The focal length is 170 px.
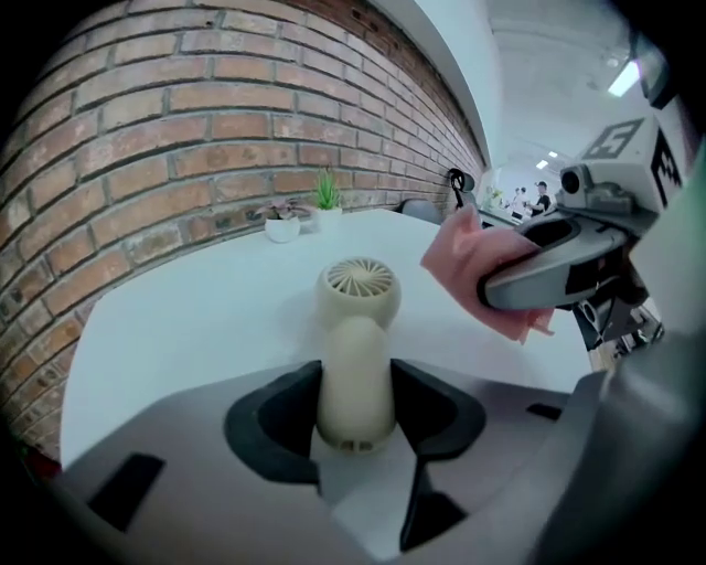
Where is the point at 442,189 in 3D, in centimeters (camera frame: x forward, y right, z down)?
(97.1, 60.4, -62.1)

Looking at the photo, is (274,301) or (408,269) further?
(408,269)

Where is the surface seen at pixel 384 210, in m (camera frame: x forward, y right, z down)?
(0.565, 0.108, -0.252)

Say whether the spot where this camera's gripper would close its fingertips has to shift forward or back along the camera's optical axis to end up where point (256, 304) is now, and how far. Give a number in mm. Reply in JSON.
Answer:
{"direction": "forward", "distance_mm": 47}

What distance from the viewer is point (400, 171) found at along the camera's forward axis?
578 mm

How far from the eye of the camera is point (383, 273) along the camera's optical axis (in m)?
0.122

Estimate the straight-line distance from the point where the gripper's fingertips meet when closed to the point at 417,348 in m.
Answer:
0.050

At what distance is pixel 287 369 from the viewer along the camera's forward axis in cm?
11.2

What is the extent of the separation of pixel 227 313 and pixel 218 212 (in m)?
0.226

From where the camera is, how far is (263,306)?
0.511 feet

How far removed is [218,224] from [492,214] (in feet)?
6.258

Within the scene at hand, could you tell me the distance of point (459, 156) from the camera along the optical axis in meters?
0.989

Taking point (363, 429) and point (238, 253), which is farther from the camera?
point (238, 253)

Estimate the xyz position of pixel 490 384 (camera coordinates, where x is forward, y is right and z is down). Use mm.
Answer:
(103, 115, 88)

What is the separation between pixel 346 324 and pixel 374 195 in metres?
0.544

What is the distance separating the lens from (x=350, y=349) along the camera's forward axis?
0.089 metres

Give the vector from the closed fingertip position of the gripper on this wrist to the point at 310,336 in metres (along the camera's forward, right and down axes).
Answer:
(0.024, -0.045, -0.006)

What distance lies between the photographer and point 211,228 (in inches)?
9.67

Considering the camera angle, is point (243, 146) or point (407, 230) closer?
point (243, 146)

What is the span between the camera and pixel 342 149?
0.366m

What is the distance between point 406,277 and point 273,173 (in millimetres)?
324

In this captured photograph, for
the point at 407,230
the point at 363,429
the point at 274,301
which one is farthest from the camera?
the point at 407,230

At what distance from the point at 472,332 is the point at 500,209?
221.3 centimetres

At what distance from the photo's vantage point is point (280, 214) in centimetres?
22.5

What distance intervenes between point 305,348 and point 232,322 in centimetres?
7.8

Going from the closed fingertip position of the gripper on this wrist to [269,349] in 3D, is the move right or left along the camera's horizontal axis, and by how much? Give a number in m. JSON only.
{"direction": "left", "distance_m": 0.076}

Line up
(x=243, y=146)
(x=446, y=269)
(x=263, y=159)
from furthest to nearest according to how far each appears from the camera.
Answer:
(x=263, y=159)
(x=243, y=146)
(x=446, y=269)
